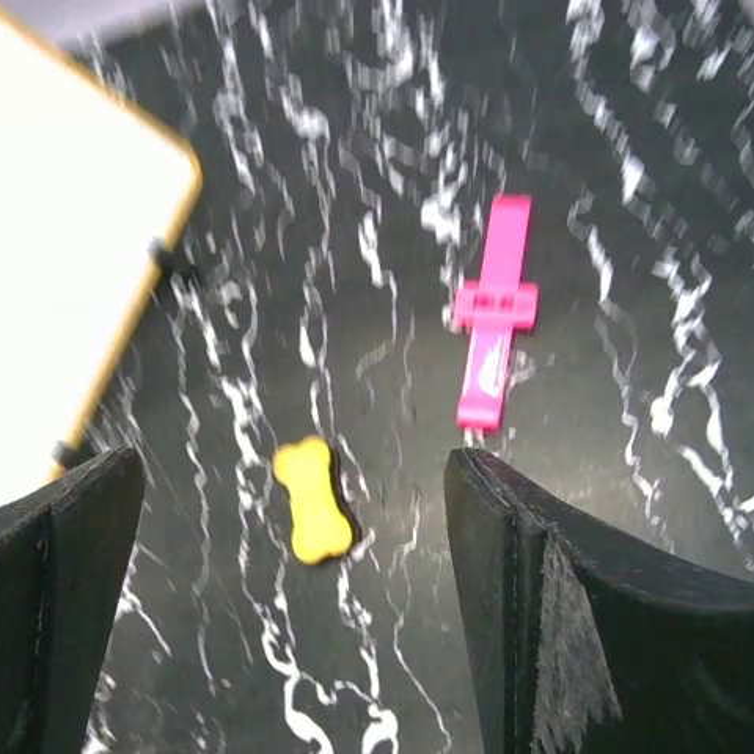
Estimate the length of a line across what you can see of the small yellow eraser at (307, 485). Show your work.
Physical span ≈ 7.0 cm
Edge pixels: (296, 444), (326, 556)
Span in the image = sqrt((326 - 296)^2 + (556 - 444)^2) = 116 px
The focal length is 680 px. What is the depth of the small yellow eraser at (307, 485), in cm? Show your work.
Distance = focal length * physical span / span in the image = 680 * 7.0 / 116 = 41.0 cm
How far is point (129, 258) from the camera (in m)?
0.475
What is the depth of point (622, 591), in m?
0.069
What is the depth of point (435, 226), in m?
0.468
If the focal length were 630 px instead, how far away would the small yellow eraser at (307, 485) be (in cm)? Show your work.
Distance = focal length * physical span / span in the image = 630 * 7.0 / 116 = 38.0 cm
